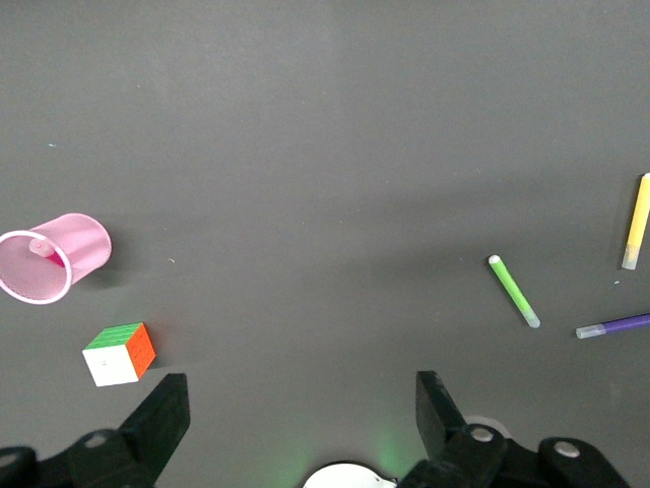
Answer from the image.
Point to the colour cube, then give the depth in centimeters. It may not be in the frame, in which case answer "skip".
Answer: 119,352, 51.9 centimetres
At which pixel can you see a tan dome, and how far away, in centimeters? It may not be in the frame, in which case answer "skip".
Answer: skip
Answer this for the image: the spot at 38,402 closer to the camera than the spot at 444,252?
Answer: no
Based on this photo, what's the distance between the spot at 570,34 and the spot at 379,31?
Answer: approx. 22.0 centimetres
